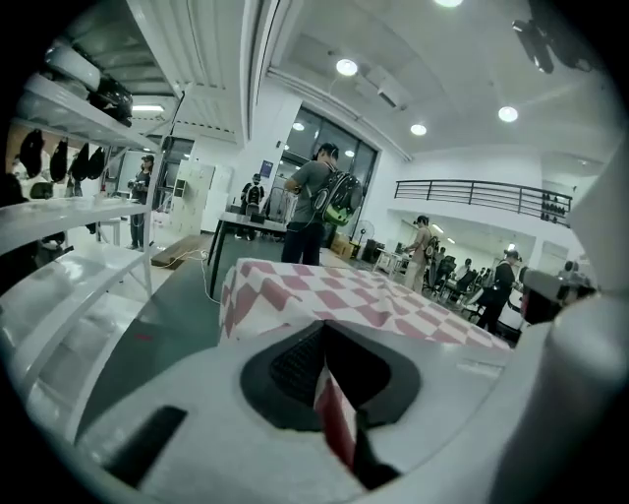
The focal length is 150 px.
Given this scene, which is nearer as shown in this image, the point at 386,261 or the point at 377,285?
the point at 377,285

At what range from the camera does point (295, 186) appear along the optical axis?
1.176 m

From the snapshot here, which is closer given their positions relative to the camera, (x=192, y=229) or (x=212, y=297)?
(x=212, y=297)

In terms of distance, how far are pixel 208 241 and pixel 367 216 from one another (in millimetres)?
5248

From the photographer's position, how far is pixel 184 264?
1.506 m

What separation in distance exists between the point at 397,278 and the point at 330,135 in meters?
5.339

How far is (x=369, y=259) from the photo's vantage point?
574.0cm

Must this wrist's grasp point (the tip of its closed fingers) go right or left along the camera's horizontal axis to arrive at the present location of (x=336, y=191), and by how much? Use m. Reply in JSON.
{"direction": "right", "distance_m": 0.125}

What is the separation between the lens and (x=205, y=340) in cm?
74.7

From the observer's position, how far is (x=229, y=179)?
3226 mm

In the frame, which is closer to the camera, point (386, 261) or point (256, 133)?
point (256, 133)

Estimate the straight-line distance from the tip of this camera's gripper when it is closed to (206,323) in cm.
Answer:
123.7

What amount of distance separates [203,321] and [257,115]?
4.916 m

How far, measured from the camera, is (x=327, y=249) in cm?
524.5

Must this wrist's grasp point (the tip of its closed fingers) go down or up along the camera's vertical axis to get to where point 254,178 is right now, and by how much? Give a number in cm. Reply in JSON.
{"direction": "up", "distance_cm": 172.9}

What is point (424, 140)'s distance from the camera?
417.2 centimetres

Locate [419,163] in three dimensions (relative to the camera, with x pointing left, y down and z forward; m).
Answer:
(-4.134, -3.527, 4.942)

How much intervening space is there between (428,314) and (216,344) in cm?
116.4

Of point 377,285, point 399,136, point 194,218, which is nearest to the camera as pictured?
point 377,285

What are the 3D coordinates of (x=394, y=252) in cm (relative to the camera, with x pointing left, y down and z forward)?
(-152.0, 6.5, 279.3)

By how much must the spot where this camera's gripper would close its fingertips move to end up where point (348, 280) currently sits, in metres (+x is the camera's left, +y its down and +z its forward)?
(-0.107, 0.067, 0.457)

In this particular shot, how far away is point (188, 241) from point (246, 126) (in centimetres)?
272.4

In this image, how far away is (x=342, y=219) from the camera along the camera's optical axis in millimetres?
1137

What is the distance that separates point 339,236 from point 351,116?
4.277 meters

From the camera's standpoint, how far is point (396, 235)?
6.644 metres

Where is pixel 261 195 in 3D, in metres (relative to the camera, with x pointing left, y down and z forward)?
(1.344, -1.272, 3.257)

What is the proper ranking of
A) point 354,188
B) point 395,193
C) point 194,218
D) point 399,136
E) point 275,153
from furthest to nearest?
point 395,193 → point 399,136 → point 275,153 → point 194,218 → point 354,188
